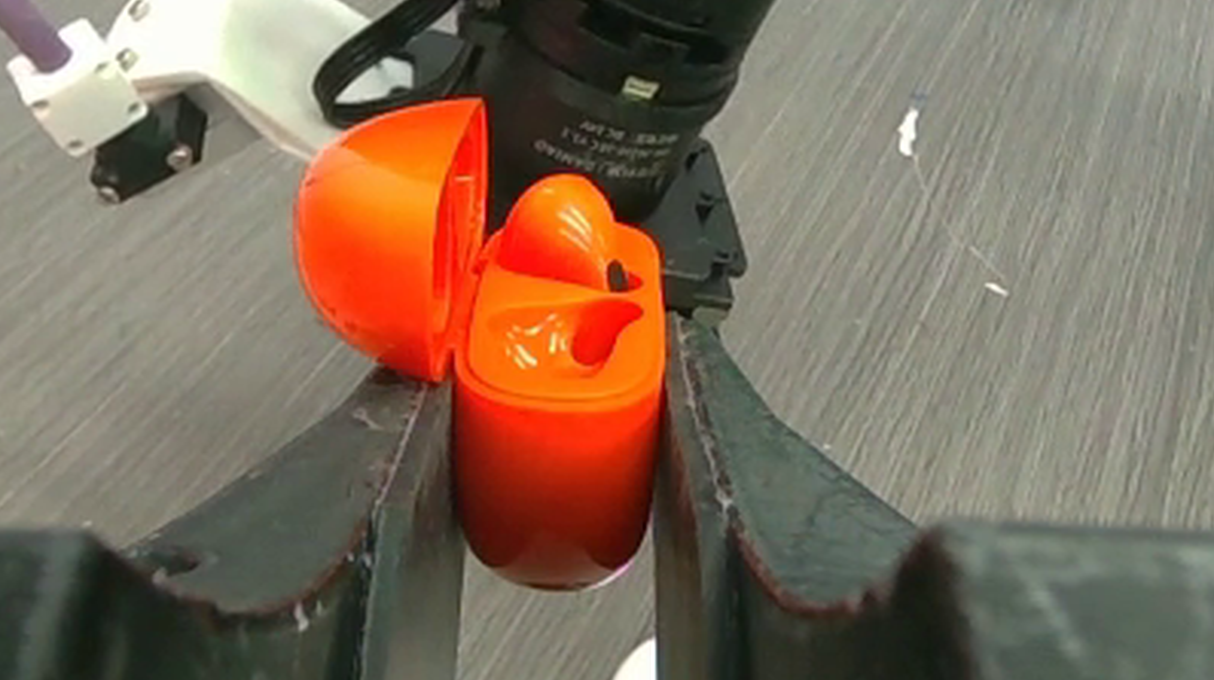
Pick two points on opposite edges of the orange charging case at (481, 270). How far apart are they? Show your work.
Real size ≈ 4.9 cm
Edges: (382, 117), (645, 524)
Apparent size = √((645 − 382)² + (524 − 117)²) = 485 px
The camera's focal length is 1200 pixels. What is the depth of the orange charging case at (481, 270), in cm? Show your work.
Depth = focal length × real size ÷ apparent size = 1200 × 4.9 ÷ 485 = 12.1 cm
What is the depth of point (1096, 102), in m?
0.503
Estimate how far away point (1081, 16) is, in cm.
55.4
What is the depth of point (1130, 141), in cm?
48.3
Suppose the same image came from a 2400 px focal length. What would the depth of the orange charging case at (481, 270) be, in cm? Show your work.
Depth = focal length × real size ÷ apparent size = 2400 × 4.9 ÷ 485 = 24.2 cm
